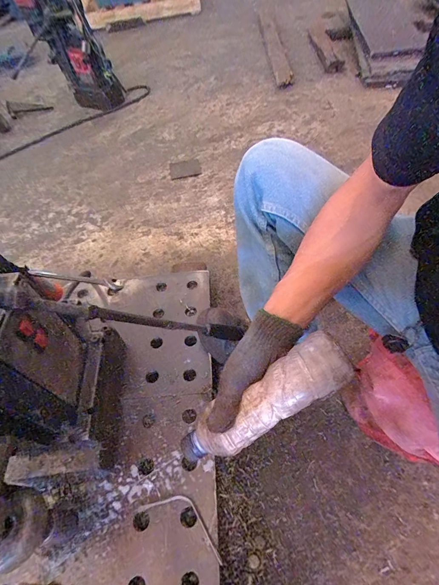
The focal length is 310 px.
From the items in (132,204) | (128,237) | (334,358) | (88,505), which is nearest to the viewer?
(334,358)

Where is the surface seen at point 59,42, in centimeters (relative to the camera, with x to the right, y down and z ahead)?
(-85.0, -133.0, 164.2)

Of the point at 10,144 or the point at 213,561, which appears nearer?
the point at 213,561

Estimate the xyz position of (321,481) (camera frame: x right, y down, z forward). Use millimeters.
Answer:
(188, 350, 570)

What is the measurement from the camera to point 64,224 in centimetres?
108.4

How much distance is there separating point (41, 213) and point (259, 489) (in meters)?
1.121

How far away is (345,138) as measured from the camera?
128.3cm

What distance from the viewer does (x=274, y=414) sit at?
0.320 metres

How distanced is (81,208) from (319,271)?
101.3cm

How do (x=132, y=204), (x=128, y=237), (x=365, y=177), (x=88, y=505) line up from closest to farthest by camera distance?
(x=365, y=177) → (x=88, y=505) → (x=128, y=237) → (x=132, y=204)

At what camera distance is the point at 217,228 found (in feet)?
3.299

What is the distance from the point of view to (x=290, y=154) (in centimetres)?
43.6

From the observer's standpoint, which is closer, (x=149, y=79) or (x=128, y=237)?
(x=128, y=237)

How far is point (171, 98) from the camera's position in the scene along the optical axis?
164.0 cm

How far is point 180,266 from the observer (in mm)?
836

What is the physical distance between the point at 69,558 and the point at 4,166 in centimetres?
147.0

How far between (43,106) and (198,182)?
4.033 feet

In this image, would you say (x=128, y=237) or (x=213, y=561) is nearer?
(x=213, y=561)

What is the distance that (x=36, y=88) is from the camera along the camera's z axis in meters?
1.734

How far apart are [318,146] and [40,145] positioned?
1208 mm

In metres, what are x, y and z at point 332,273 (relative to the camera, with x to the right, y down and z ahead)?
(0.138, -0.023, 0.378)

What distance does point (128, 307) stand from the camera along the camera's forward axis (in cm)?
70.3

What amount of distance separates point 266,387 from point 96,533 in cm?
38.2
